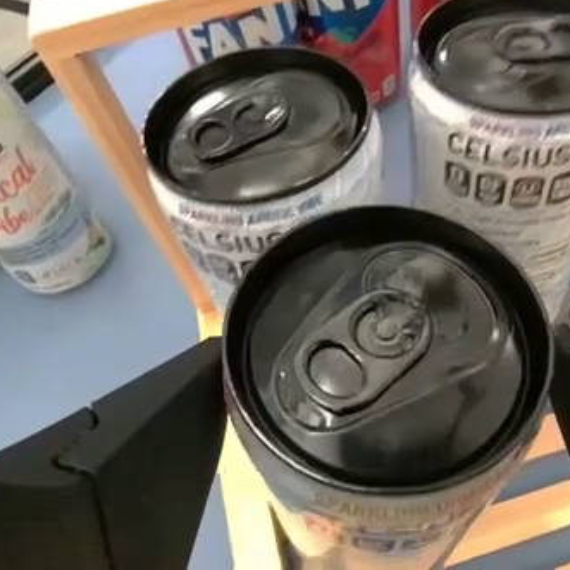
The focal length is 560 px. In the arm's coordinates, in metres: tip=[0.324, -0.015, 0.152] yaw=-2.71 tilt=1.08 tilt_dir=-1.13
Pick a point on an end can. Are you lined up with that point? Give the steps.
End can: at (386, 346)
Spot straight below the gripper: (390, 362)
Gap right in the picture: about -0.002 m
Gap up in the picture: about -0.007 m (measured parallel to the ground, though from here the point appears above the landing spot)
Picture right, in the arm's axes = (cos(yaw), sin(yaw)) = (cos(-2.71), sin(-2.71)) = (-0.908, -0.418)
Picture up, in the arm's axes = (-sin(yaw), cos(yaw)) = (0.418, -0.908)
Move = gap right * picture right + gap up * picture up = -0.002 * (-0.908, -0.418) + (-0.007) * (0.418, -0.908) = (-0.001, 0.007) m
Target = tip + move = (0.324, -0.015) + (-0.001, 0.007) = (0.323, -0.008) m
Distance to move = sqrt((-0.001)^2 + 0.007^2) = 0.007 m
Lined up (within 0.02 m)? 0.007 < 0.02, so yes
